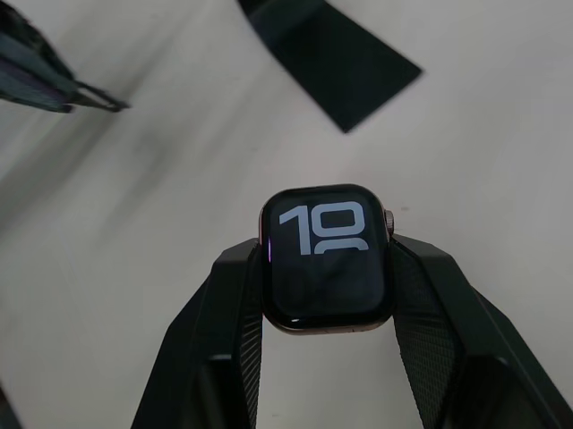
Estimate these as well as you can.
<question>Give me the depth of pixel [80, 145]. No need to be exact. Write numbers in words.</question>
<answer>twenty-eight centimetres</answer>
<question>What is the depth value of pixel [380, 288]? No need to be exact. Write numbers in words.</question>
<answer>nine centimetres</answer>
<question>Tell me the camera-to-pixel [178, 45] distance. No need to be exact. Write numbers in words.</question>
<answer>twenty-eight centimetres</answer>
